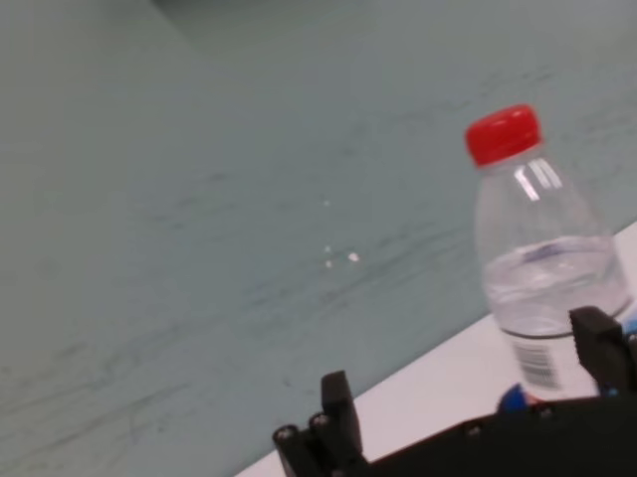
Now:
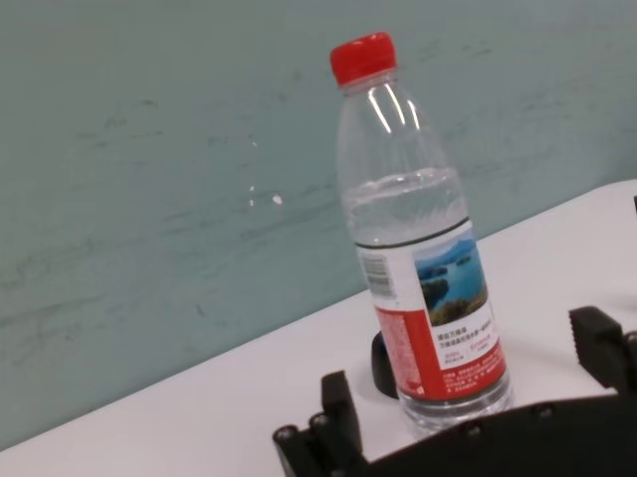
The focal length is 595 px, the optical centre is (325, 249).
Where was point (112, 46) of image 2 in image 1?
[180, 124]
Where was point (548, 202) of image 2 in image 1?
[620, 223]
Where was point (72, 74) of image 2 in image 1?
[143, 157]
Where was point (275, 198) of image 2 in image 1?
[351, 255]
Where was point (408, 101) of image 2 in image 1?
[555, 174]
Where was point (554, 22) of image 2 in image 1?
[607, 40]
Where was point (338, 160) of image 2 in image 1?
[478, 243]
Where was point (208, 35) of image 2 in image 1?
[272, 100]
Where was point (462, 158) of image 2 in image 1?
hidden
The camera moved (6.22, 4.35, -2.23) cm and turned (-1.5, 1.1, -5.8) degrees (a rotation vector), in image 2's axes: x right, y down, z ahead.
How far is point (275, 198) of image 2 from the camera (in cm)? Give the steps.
Match in image 1: (351, 255)
Lens distortion: small
Corrected for the turn = (351, 255) rotated by (1.5, -1.1, 5.8) degrees = (340, 241)
Shift in x = 340 − 275 = 65 px
Pixels from centre = 340 − 325 = 15 px
Depth = (focal length × move right − pixels from centre × move ahead) / shift = (595 × 6.22 − 15 × (-2.23)) / 65 = (3700.9 − (-33.45)) / 65 = 3734.35 / 65 = 57.5 cm
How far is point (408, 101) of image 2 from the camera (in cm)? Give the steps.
Match in image 1: (555, 174)
Lens distortion: small
Corrected for the turn = (555, 174) rotated by (1.5, -1.1, 5.8) degrees = (550, 182)
Shift in x = 550 − 408 = 142 px
Pixels from centre = 550 − 325 = 225 px
Depth = (focal length × move right − pixels from centre × move ahead) / shift = (595 × 6.22 − 225 × (-2.23)) / 142 = (3700.9 − (-501.75)) / 142 = 4202.65 / 142 = 29.6 cm
